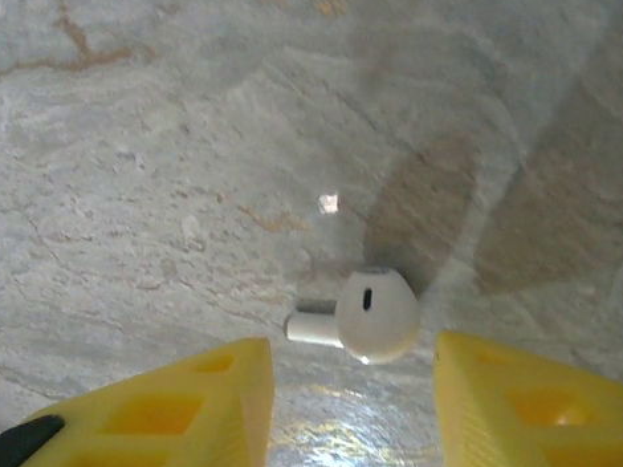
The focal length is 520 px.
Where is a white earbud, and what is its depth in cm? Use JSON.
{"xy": [374, 323], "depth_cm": 9.0}
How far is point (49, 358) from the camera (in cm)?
17.3
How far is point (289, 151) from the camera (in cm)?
9.2
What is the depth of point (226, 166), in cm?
10.0
